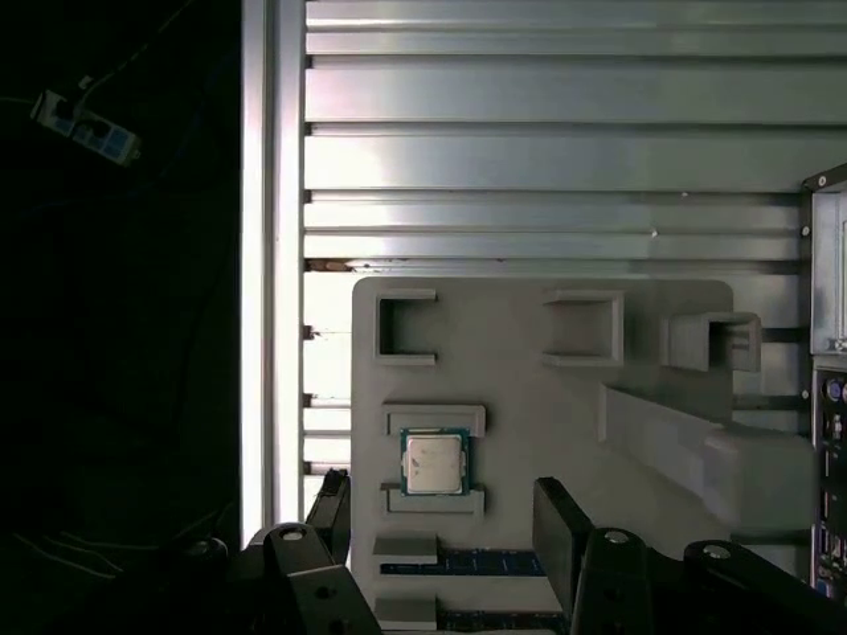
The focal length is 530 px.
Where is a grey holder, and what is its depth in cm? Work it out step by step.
Pixel: (702, 340)
Endpoints: (661, 341), (760, 341)
Size in pixels = 760 - 661 = 99 px
True size ~ 4.9 cm
Depth = focal length * true size / size in pixels = 530 * 4.9 / 99 = 26.2 cm
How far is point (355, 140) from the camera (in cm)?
30.6
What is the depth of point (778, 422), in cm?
30.3
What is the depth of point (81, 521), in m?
1.16
